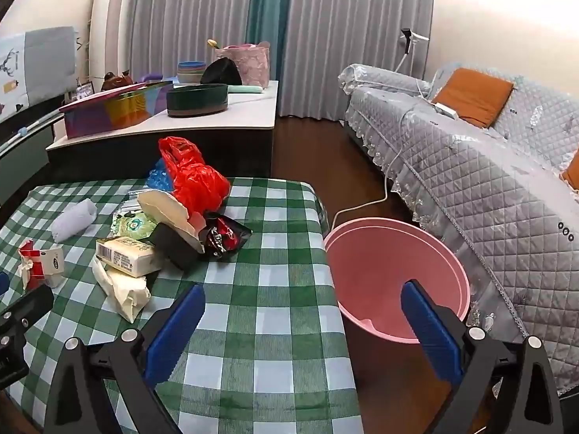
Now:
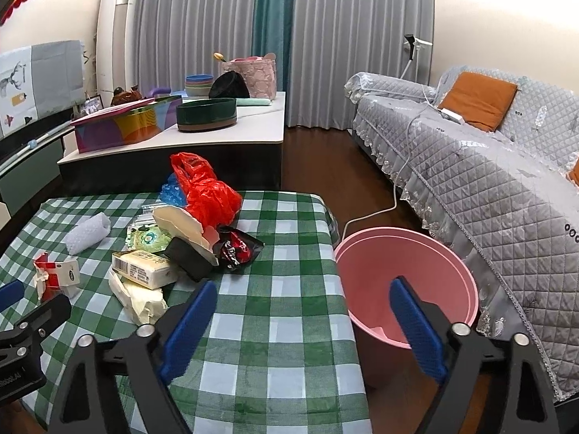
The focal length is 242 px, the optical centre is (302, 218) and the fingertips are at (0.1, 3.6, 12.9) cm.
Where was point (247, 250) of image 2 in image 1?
[234, 237]
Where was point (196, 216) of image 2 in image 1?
[182, 201]
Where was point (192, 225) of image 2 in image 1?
[178, 211]
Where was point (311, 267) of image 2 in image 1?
[300, 255]
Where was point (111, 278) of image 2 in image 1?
[95, 266]
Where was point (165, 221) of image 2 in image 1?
[150, 206]
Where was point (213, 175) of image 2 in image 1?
[201, 159]
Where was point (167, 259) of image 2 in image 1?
[152, 246]
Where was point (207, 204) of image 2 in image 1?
[194, 189]
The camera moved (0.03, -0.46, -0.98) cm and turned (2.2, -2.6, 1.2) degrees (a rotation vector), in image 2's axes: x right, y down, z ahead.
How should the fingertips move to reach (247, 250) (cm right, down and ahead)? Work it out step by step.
Match in image 1: (234, 237)
Lens distortion: small
Without the rotation = (234, 237) rotated by (-2.2, 2.6, -1.2) degrees = (246, 247)
Parallax in y = 247 - 250 = -3 px, too small to triangulate
Estimated depth ≈ 29.8 cm
Right of the camera ≈ -6.9 cm
Down from the camera ≈ 4.1 cm
From the fingertips = (right, down, depth) - fingertips = (-6.9, 4.1, 29.8) - (0.1, 3.6, 12.9) = (-7.0, 0.5, 16.9) cm
Would closing now pinch that exact spot? no
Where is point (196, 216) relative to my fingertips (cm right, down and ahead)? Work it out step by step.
Match in image 1: (182, 201)
Lens distortion: small
Without the rotation = (182, 201) rotated by (-2.2, 2.6, -1.2) degrees = (195, 213)
Parallax in y = 213 - 216 = -3 px, too small to triangulate
Estimated depth ≈ 27.2 cm
Right of the camera ≈ -12.9 cm
Down from the camera ≈ -0.3 cm
From the fingertips = (right, down, depth) - fingertips = (-12.9, -0.3, 27.2) - (0.1, 3.6, 12.9) = (-13.0, -3.9, 14.3) cm
Would closing now pinch that exact spot? no
